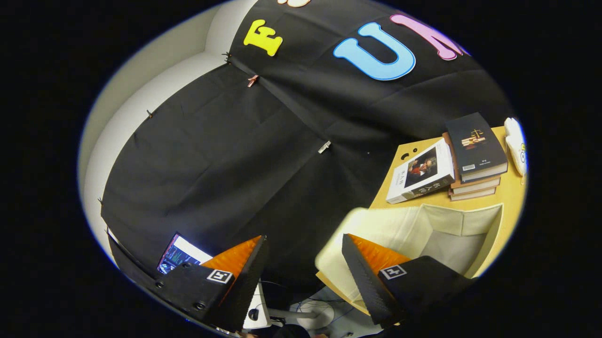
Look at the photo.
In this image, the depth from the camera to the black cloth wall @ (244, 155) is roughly seven hundred eighty millimetres.
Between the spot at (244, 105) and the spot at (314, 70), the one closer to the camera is the spot at (314, 70).
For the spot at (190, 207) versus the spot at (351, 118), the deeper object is the spot at (351, 118).
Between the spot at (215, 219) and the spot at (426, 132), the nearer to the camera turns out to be the spot at (426, 132).
